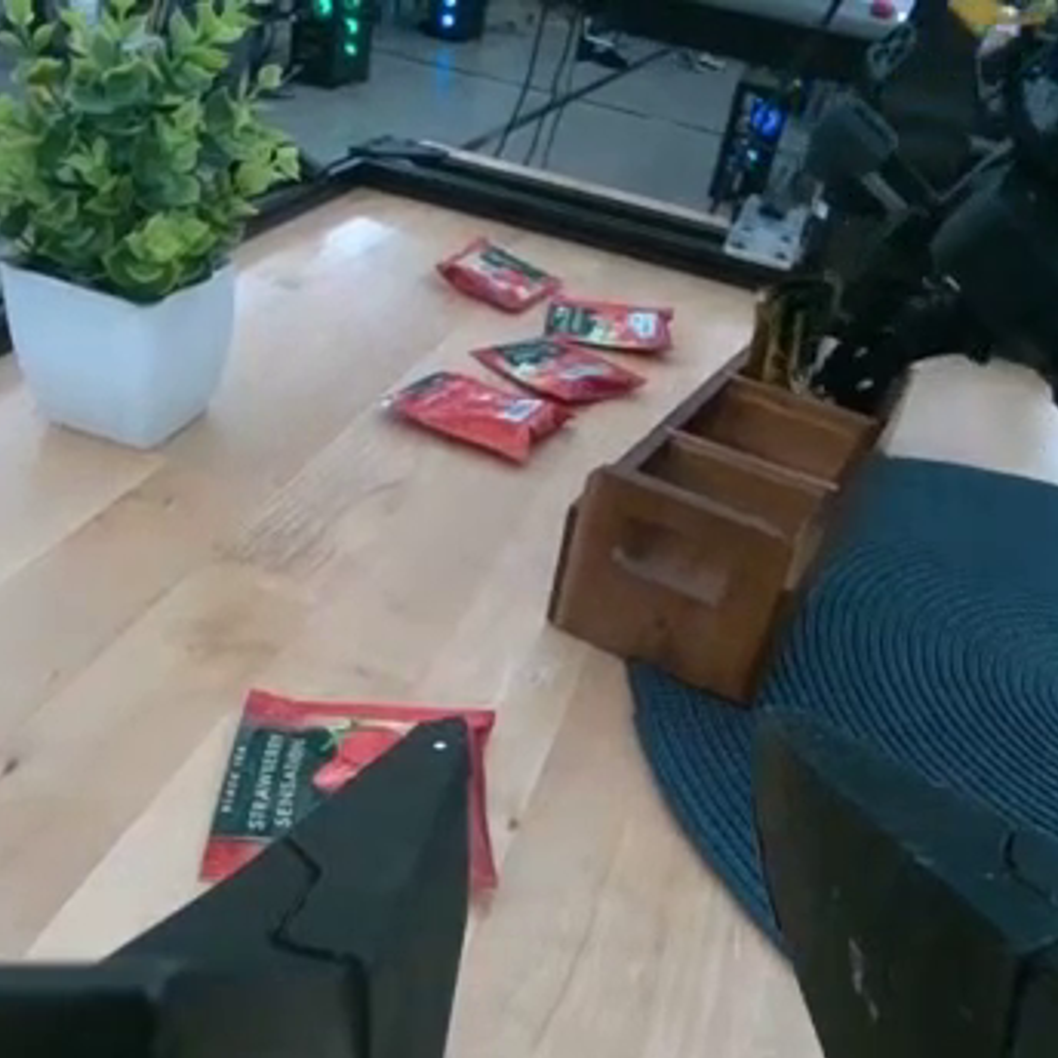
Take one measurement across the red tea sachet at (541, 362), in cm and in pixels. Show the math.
Physical span ≈ 7.4 cm
Endpoints: (497, 345), (620, 394)
Span in pixels = sqrt((620 - 497)^2 + (394 - 345)^2) = 132 px
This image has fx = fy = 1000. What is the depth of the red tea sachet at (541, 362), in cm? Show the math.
Depth = focal length * physical span / span in pixels = 1000 * 7.4 / 132 = 56.1 cm
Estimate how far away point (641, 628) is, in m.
0.34
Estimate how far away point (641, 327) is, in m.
0.59
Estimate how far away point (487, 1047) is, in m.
0.23
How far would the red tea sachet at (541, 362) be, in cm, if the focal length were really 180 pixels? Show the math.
Depth = focal length * physical span / span in pixels = 180 * 7.4 / 132 = 10.1 cm
